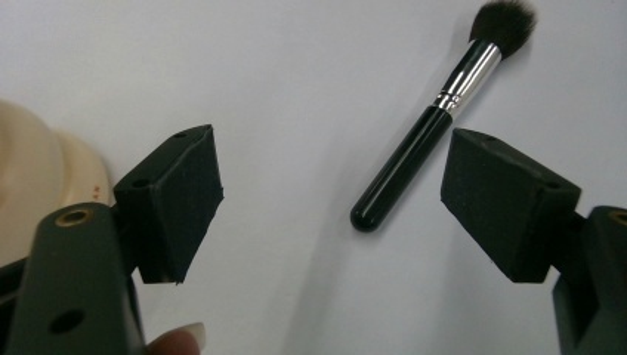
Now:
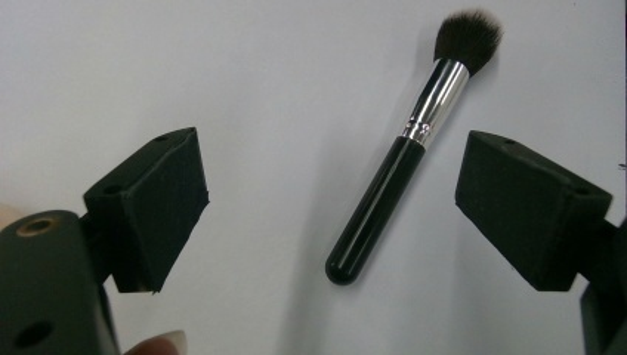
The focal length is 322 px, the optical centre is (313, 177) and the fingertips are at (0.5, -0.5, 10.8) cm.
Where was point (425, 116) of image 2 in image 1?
[455, 88]
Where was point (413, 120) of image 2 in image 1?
[444, 92]
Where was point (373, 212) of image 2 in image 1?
[398, 171]
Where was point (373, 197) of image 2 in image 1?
[397, 160]
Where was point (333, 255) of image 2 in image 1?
[358, 204]
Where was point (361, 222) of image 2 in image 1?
[386, 178]
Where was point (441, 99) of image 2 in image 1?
[472, 75]
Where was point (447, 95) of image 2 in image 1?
[478, 72]
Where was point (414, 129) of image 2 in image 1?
[444, 99]
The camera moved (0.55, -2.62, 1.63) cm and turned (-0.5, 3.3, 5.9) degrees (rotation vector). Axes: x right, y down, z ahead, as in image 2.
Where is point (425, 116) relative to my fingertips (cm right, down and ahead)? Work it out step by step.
Same point in image 1: (455, 88)
Lens distortion: small
Without the rotation = (455, 88) rotated by (0.5, -3.3, -5.9) degrees = (424, 74)
Parallax in y = 74 - 116 = -42 px
Pixels from centre = 74 - 177 = -103 px
Depth = (focal length × move down - pixels from centre × move ahead) / parallax = (322 × (-2.62) - (-103) × 1.63) / (-42) = (-843.64 - (-167.89)) / (-42) = -675.75 / (-42) = 16.1 cm
Right of the camera = (x - centre x) × depth / focal length = (425 - 313) × 16.1 / 322 = 5.6 cm
Down from the camera = (y - centre y) × depth / focal length = (116 - 177) × 16.1 / 322 = -3.1 cm
From the fingertips = (right, down, depth) - fingertips = (5.6, -3.1, 16.1) - (0.5, -0.5, 10.8) = (5.1, -2.6, 5.3) cm
Between the fingers? no
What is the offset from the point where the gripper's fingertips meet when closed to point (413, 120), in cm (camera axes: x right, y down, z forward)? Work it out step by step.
Same point in image 1: (444, 92)
Lens distortion: small
Without the rotation = (444, 92) rotated by (0.5, -3.3, -5.9) degrees = (414, 79)
Parallax in y = 79 - 120 = -41 px
Pixels from centre = 79 - 177 = -98 px
Depth = (focal length × move down - pixels from centre × move ahead) / parallax = (322 × (-2.62) - (-98) × 1.63) / (-41) = (-843.64 - (-159.74)) / (-41) = -683.9 / (-41) = 16.7 cm
Right of the camera = (x - centre x) × depth / focal length = (413 - 313) × 16.7 / 322 = 5.2 cm
Down from the camera = (y - centre y) × depth / focal length = (120 - 177) × 16.7 / 322 = -3.0 cm
From the fingertips = (right, down, depth) - fingertips = (5.2, -3.0, 16.7) - (0.5, -0.5, 10.8) = (4.7, -2.5, 5.9) cm
Between the fingers? no
